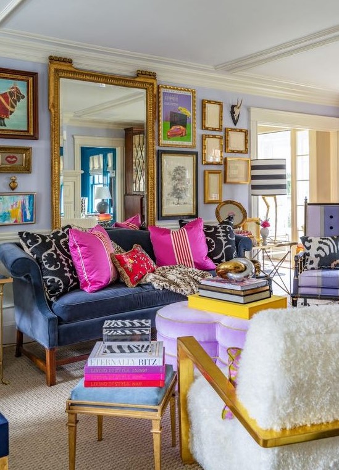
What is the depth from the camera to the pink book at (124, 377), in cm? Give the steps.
Opposite edges: (83, 377), (164, 376)
Actual span across the view ~ 31.7 cm
Span in pixels = sqrt((164 - 83)**2 + (377 - 376)**2) = 81 px
Focal length ~ 510 px
Depth = focal length * actual span / span in pixels = 510 * 31.7 / 81 = 199.6 cm
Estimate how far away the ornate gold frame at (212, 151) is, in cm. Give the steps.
Opposite edges: (213, 134), (213, 165)
Actual span across the view ~ 32.6 cm
Span in pixels = 165 - 134 = 31 px
Depth = focal length * actual span / span in pixels = 510 * 32.6 / 31 = 536.3 cm
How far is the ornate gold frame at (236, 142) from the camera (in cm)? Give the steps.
Opposite edges: (236, 128), (236, 153)
Actual span across the view ~ 28.5 cm
Span in pixels = 153 - 128 = 25 px
Depth = focal length * actual span / span in pixels = 510 * 28.5 / 25 = 581.4 cm
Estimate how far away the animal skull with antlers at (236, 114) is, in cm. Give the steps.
Opposite edges: (239, 100), (234, 126)
Actual span across the view ~ 29.2 cm
Span in pixels = sqrt((239 - 234)**2 + (126 - 100)**2) = 26 px
Depth = focal length * actual span / span in pixels = 510 * 29.2 / 26 = 572.8 cm
